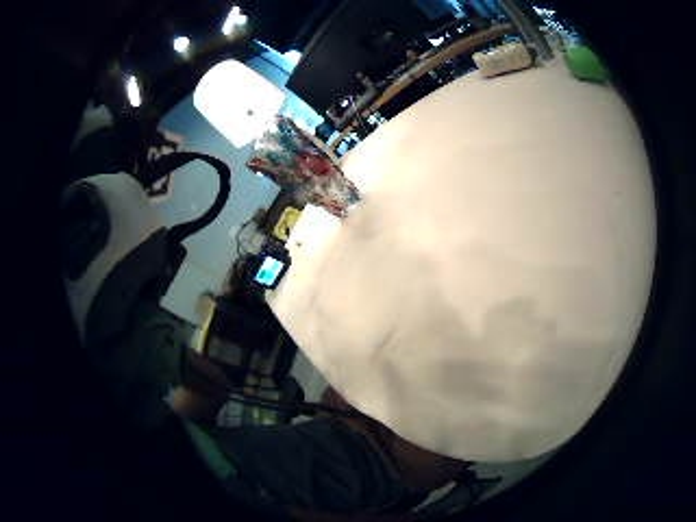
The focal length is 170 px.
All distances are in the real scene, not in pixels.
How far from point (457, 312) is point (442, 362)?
0.146ft

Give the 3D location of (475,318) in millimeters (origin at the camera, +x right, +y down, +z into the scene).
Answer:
(100, 65, 107)

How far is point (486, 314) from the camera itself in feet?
0.336

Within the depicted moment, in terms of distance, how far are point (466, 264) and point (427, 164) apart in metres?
0.186

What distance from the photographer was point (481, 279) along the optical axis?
119 millimetres

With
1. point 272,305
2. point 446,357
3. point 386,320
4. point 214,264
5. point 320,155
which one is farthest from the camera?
point 214,264

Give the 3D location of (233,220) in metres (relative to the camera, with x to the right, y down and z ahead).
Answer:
(-1.414, -0.204, 1.760)

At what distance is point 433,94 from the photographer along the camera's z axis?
0.365 meters

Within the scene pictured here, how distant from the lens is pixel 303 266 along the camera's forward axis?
422 mm

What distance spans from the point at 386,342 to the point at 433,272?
0.287 feet

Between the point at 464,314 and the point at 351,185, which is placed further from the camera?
the point at 351,185

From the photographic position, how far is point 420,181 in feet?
0.794

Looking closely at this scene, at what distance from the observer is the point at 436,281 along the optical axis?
15.2cm

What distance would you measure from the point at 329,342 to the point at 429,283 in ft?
0.530

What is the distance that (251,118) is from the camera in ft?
5.185

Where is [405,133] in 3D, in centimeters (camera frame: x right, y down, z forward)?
(13.6, -26.2, 36.9)

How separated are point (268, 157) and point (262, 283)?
0.394 m

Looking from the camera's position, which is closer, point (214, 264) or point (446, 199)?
point (446, 199)

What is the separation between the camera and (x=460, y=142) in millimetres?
212

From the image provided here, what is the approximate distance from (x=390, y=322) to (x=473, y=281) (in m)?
0.093

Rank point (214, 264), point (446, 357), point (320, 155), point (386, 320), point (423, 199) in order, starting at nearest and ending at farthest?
point (446, 357), point (386, 320), point (423, 199), point (320, 155), point (214, 264)

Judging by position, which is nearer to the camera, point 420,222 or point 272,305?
point 420,222

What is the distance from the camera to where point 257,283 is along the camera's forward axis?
1.684 feet
